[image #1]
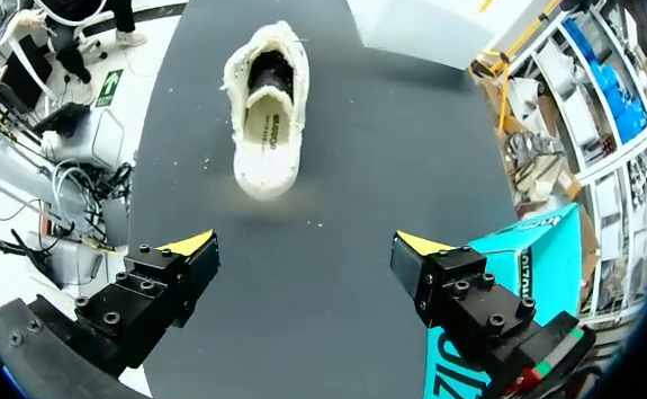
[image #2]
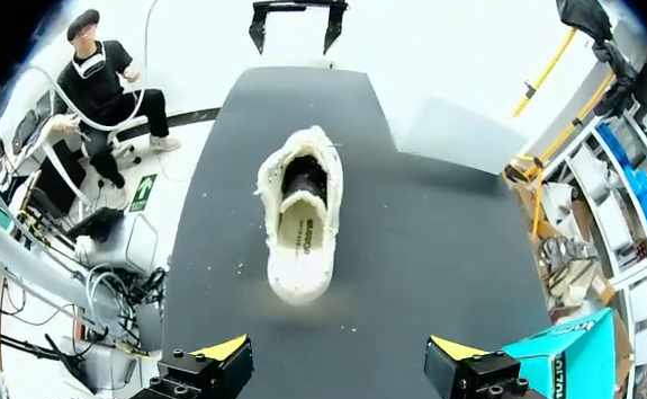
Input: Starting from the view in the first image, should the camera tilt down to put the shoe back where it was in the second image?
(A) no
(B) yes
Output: A
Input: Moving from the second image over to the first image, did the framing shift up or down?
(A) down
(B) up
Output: A
